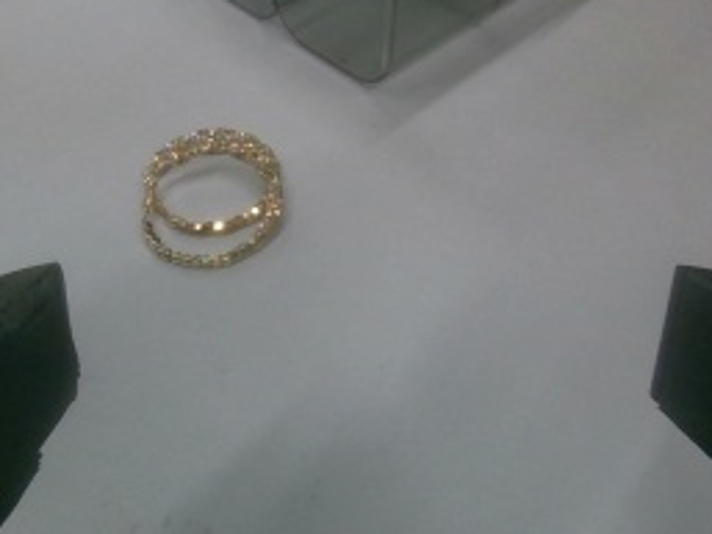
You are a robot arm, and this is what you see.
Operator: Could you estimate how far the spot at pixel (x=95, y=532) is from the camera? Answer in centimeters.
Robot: Close to 12.5 centimeters.
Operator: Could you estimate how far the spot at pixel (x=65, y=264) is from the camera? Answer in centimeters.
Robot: Close to 16.5 centimeters.
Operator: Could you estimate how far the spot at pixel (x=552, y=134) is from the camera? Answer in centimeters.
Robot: Close to 20.3 centimeters.
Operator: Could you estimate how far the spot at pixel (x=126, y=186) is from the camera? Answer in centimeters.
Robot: Close to 18.4 centimeters.
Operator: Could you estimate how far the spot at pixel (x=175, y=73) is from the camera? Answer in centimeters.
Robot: Close to 21.8 centimeters.
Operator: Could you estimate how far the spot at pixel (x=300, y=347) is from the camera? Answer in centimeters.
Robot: Close to 15.3 centimeters.
